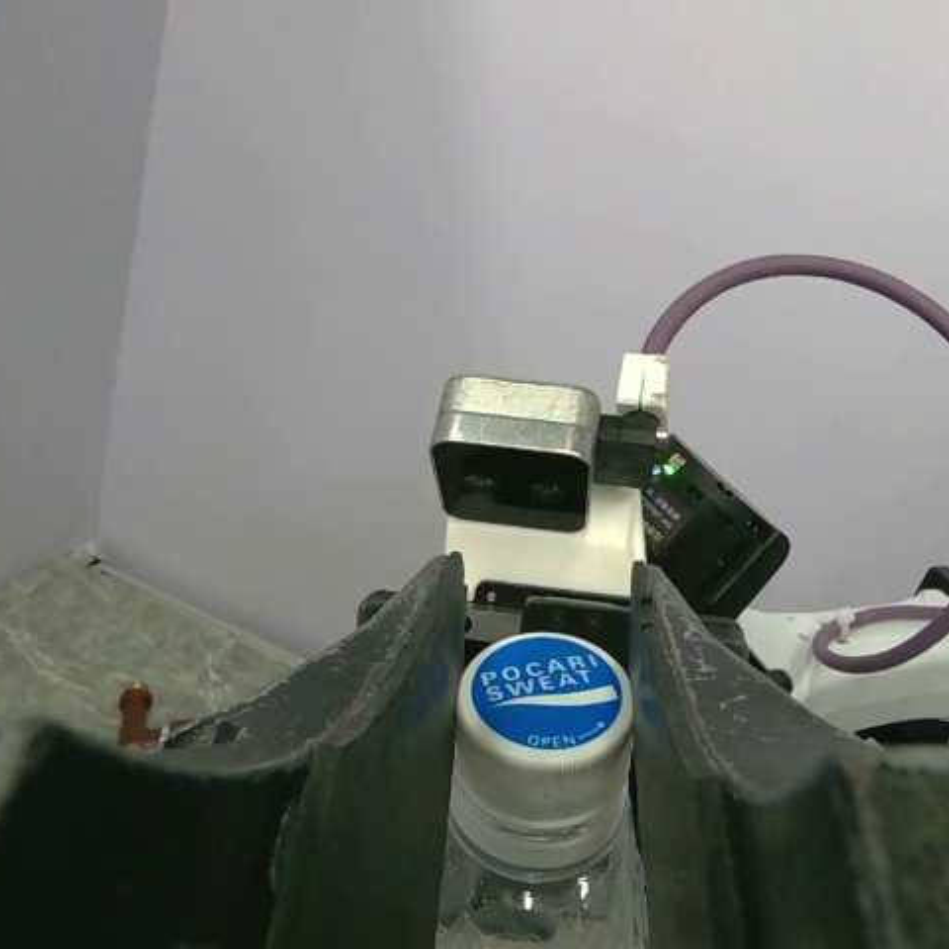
**Question:** Estimate the straight-line distance from the gripper tips to the bottle. [centimetres] Leave out the unit.
**Answer:** 5.0

**Question:** How far do the arm's fingertips sit from the cap? [centimetres] Leave out the unit.
**Answer:** 2.2

